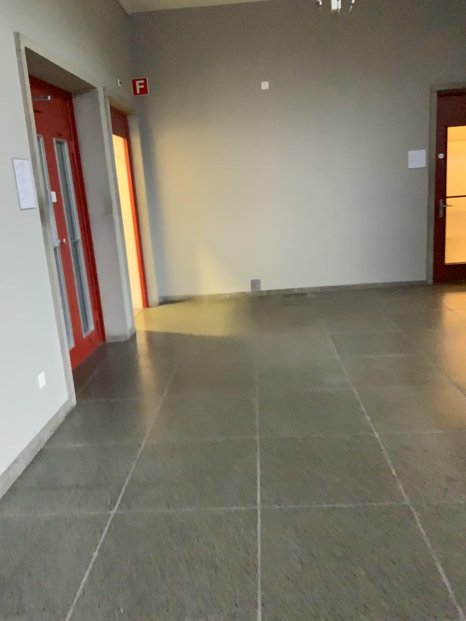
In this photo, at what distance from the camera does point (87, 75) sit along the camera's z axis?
4504 millimetres

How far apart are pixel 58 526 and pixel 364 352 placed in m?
2.87

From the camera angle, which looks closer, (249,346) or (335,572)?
(335,572)

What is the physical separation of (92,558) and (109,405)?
1.59 metres

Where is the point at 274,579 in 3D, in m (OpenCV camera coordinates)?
(0.16, 1.04, 1.96)

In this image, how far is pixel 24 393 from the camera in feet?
9.96

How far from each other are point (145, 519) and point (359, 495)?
101cm

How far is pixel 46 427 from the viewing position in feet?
10.6

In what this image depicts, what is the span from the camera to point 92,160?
195 inches

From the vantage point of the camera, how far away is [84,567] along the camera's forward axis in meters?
2.09

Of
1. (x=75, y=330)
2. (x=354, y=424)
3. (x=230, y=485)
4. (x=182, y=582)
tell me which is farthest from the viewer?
(x=75, y=330)

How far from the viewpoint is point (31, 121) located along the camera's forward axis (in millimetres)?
3234

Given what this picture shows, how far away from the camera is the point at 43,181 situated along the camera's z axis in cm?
378

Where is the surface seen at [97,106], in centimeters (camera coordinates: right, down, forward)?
(-130, -190, 499)

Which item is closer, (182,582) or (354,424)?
(182,582)

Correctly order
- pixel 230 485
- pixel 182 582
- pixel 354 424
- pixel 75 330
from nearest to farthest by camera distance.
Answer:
pixel 182 582
pixel 230 485
pixel 354 424
pixel 75 330

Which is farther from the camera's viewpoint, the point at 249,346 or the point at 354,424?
the point at 249,346

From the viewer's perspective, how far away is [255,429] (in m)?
3.18

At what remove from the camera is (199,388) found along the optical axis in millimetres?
3889

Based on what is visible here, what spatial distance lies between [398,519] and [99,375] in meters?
2.71

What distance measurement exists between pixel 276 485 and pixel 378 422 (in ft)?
2.93

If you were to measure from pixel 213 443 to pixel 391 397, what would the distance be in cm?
127

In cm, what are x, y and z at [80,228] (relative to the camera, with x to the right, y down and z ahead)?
(-138, -69, 472)
